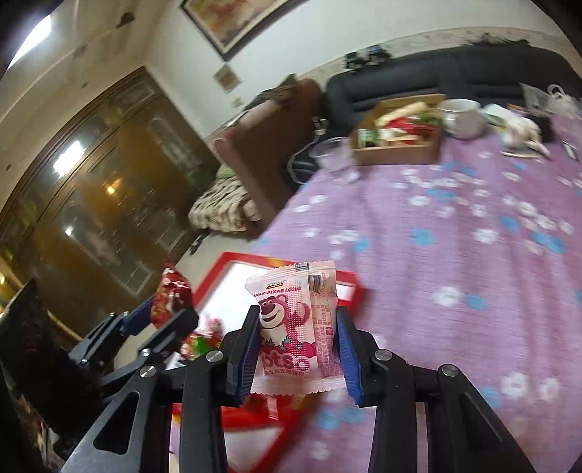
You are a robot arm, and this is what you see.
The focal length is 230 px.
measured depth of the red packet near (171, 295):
14.3cm
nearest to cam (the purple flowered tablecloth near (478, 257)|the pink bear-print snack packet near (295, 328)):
the pink bear-print snack packet
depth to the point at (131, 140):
232.2cm
